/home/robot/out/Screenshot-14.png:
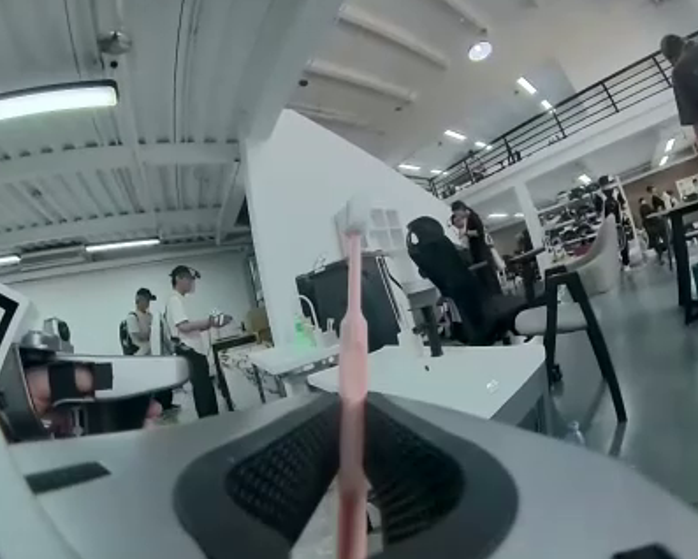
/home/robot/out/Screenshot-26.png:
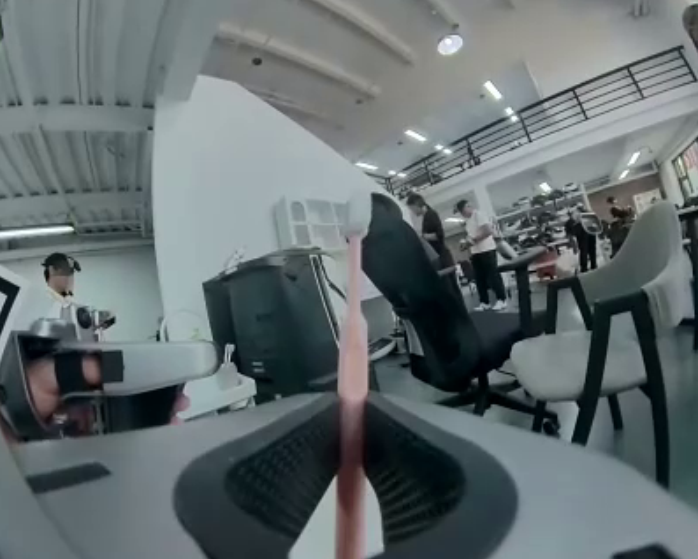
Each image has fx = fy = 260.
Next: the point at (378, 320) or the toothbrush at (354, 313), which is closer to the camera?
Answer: toothbrush at (354, 313)
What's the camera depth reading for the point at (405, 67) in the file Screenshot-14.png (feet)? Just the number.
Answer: 17.3
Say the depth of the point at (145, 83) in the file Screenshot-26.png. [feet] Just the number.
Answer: 4.8
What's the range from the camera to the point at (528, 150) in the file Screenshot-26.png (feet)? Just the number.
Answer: 13.5
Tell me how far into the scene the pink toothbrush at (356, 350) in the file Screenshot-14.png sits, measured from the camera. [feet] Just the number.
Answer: 0.4
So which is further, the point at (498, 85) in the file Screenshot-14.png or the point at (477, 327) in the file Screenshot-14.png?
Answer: point at (498, 85) in the file Screenshot-14.png
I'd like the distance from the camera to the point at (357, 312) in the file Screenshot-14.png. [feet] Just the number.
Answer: 0.4
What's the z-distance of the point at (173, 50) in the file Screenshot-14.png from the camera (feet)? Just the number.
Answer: 4.1
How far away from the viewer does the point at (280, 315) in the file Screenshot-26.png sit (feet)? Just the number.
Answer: 4.5
